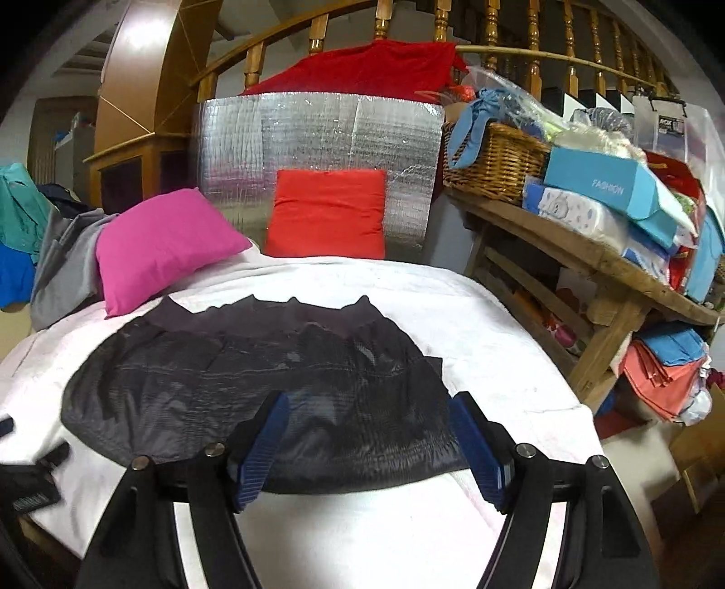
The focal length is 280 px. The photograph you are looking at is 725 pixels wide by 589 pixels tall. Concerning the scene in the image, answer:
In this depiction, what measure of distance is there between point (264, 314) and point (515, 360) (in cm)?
45.0

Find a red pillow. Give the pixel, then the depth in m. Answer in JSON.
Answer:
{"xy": [329, 213], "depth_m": 0.871}

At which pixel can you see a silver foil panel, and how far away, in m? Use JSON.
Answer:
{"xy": [317, 136], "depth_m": 0.862}

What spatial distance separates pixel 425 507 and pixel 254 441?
0.231m

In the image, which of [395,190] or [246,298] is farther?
[395,190]

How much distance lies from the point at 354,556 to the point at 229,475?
0.208 m

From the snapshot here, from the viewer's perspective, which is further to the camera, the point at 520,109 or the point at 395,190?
the point at 395,190

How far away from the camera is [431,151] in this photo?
88.4 cm

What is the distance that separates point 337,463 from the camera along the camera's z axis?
0.729ft

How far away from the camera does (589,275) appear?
0.363 m

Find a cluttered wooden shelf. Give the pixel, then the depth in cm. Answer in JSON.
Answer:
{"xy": [589, 254], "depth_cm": 33.8}

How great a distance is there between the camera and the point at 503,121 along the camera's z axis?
51.6 centimetres

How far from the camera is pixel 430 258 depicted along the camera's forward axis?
1.175 meters

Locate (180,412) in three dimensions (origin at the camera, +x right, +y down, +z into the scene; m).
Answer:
(-0.185, 0.093, 0.219)

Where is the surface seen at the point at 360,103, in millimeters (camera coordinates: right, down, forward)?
(-24, -789, 792)

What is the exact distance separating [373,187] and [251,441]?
3.240 feet

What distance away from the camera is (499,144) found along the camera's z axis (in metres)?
0.554

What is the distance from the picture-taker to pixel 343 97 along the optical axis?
0.775 meters

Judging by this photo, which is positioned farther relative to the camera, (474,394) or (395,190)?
(395,190)

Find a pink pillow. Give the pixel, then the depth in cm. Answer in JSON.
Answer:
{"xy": [163, 245], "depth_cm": 48.5}

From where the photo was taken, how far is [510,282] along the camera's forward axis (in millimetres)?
1013
